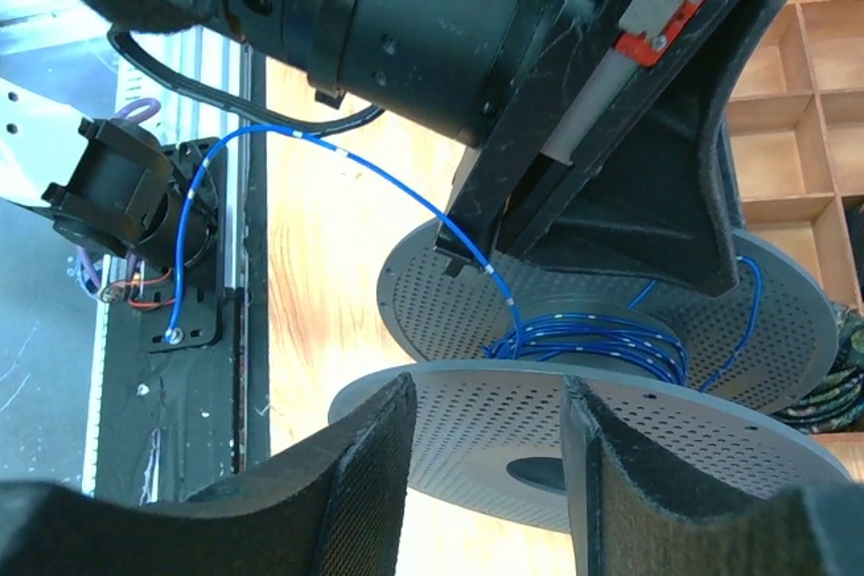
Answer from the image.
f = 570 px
How much further along its pointing direction must the tool tip go to reach the level of the grey spool at (488, 399)?

1.0 centimetres

